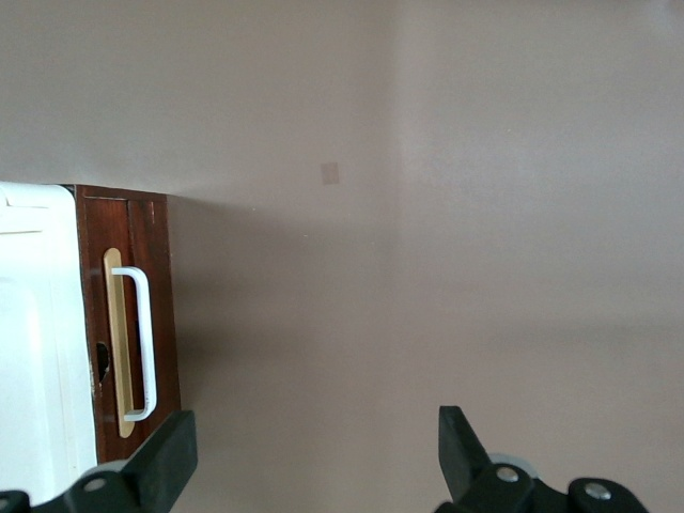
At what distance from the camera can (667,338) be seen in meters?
0.626

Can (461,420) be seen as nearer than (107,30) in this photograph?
Yes

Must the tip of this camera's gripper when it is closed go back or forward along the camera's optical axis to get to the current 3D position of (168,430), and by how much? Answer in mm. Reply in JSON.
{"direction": "back", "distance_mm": 35}

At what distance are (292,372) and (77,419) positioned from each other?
0.967 ft

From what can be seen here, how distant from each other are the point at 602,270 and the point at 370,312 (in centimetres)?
34.8

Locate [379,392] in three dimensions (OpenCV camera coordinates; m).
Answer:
(0.052, 0.197, 0.625)

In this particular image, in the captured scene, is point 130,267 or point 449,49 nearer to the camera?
point 130,267

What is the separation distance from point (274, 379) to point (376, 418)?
167 millimetres

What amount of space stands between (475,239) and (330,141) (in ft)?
0.814

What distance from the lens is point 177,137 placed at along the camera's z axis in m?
0.565

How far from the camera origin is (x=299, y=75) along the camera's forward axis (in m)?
0.559

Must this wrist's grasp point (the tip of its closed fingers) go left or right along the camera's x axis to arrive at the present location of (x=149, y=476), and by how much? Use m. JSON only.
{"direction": "left", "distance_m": 0.042}

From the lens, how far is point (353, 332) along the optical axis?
0.611 m

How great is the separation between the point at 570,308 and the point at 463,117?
32.3 centimetres

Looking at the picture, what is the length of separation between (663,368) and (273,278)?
0.609 metres

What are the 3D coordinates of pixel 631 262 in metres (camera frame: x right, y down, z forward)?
(0.422, 0.000, 0.608)

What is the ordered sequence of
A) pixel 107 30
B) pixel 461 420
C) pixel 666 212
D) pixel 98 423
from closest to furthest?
1. pixel 461 420
2. pixel 98 423
3. pixel 107 30
4. pixel 666 212

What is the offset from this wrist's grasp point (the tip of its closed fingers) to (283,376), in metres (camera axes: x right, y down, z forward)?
(-0.079, 0.118, 0.454)

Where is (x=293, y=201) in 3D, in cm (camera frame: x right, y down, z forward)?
(-7.3, -8.6, 58.2)

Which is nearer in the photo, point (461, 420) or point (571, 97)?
point (461, 420)

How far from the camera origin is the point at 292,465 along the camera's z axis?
2.090ft

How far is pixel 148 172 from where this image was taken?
0.570 meters

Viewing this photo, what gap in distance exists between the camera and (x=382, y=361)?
61.8 centimetres

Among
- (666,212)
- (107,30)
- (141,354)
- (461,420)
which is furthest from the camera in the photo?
(666,212)

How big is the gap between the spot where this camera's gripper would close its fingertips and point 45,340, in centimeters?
28.8

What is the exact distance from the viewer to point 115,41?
546 millimetres

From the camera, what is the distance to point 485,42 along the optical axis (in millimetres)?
560
